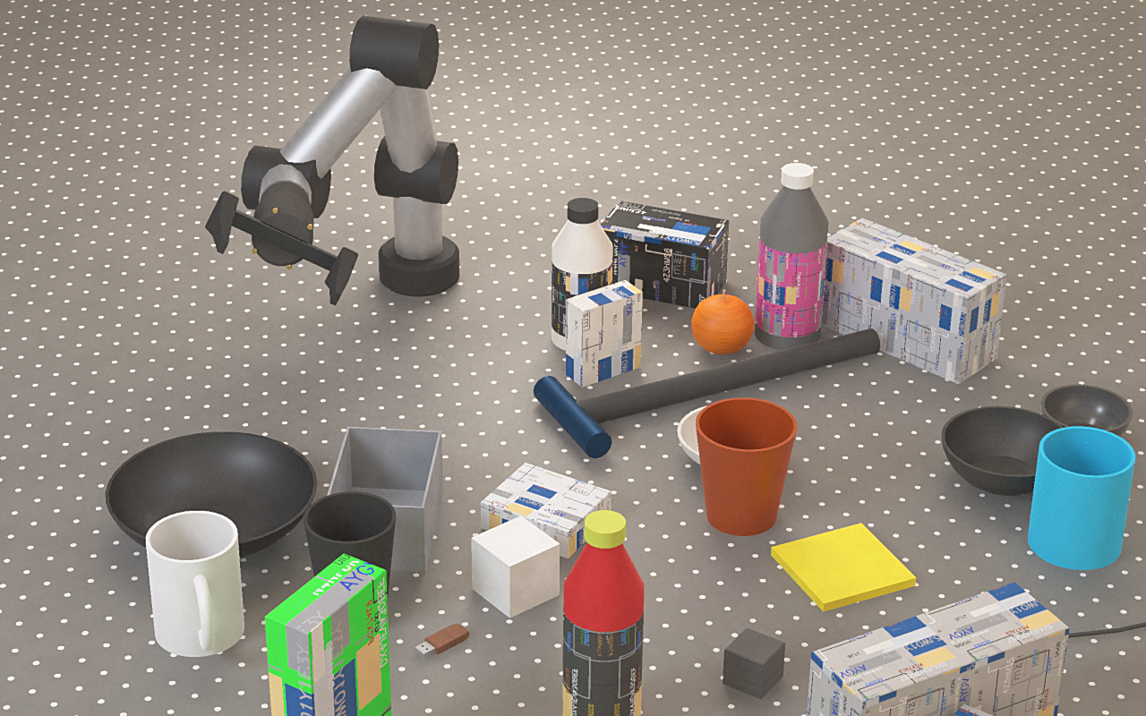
Estimate the real-world distance between the mug seen at (x=195, y=583) and the bowl seen at (x=215, y=482). Measure in metres. Number only.
0.25

Depth of the bowl seen at (x=215, y=482) from the viewer, in metres? Number only.
2.11

At what distance from the camera does the USB stick seen at (x=442, y=640) appear, in metres? Number only.
1.92

Check whether the distance from the camera to the mug seen at (x=195, y=583) exceeds 4 m. Reply YES or NO.
NO

Is the spot at (x=702, y=489) more in the foreground than the spot at (x=341, y=616)? Reply YES or NO.
NO

What's the camera depth reading for the spot at (x=646, y=317), in metres? Number only.
2.39

what depth is the spot at (x=654, y=463) at
Measure in metres. Number only.
2.16

Give the 3D distance separating the spot at (x=971, y=425) and the USB stick seen at (x=442, y=640). Measure in metres. Number only.
0.55

